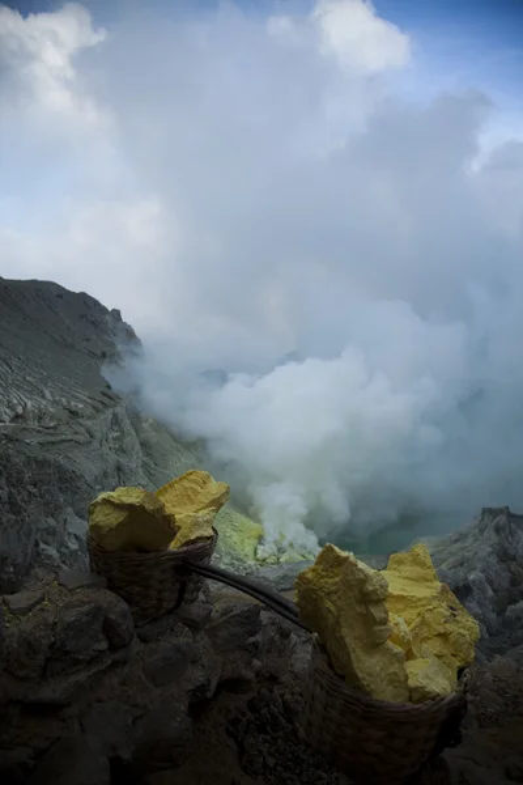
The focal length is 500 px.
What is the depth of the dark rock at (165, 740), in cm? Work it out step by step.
Edges: (164, 703), (164, 769)
True size ≈ 24.8 cm
Apparent size = 769 − 703 = 66 px
Depth = focal length × true size / apparent size = 500 × 24.8 / 66 = 187.9 cm
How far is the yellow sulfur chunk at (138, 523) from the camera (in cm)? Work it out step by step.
Edges: (88, 524), (176, 525)
True size ≈ 40.5 cm
Apparent size = √((176 − 88)² + (525 − 524)²) = 88 px
Depth = focal length × true size / apparent size = 500 × 40.5 / 88 = 230.1 cm
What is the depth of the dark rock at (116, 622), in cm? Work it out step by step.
Edges: (112, 593), (112, 651)
True size ≈ 24.4 cm
Apparent size = 651 − 593 = 58 px
Depth = focal length × true size / apparent size = 500 × 24.4 / 58 = 210.3 cm
